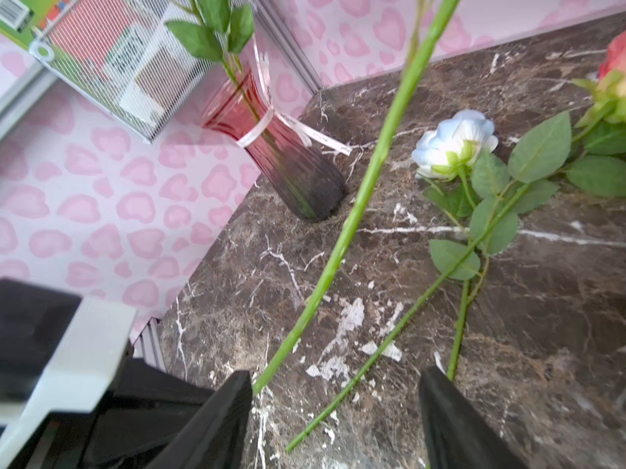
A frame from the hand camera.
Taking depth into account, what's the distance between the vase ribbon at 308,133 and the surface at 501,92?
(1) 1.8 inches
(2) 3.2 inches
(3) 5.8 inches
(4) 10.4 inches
(4)
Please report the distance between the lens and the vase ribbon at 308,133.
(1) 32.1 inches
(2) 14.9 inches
(2)
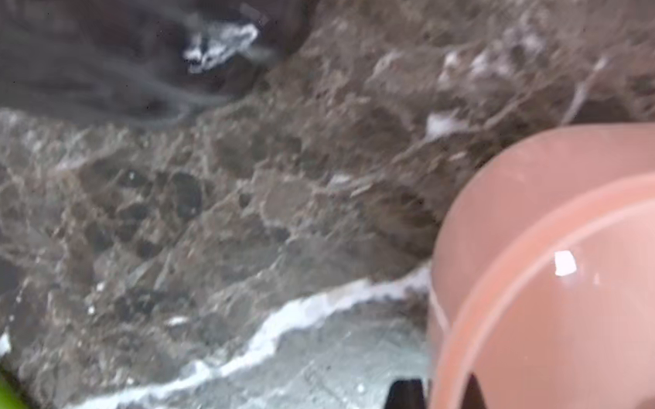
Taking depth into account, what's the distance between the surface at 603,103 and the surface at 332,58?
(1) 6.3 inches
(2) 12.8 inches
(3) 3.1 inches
(3)
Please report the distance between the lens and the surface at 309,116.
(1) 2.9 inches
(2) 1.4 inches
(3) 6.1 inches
(3)
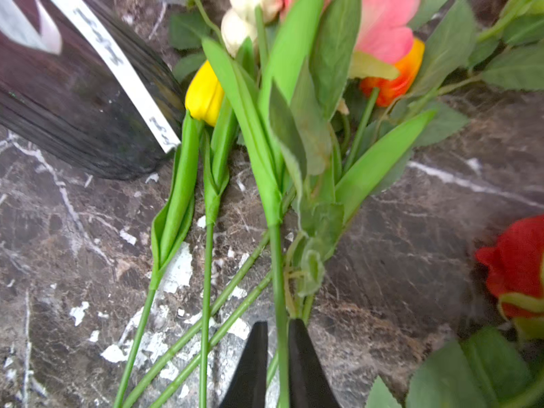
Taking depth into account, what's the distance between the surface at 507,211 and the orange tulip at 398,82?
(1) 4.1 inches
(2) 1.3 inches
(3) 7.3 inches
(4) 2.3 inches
(1)
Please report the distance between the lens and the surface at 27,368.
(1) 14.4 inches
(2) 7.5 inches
(2)
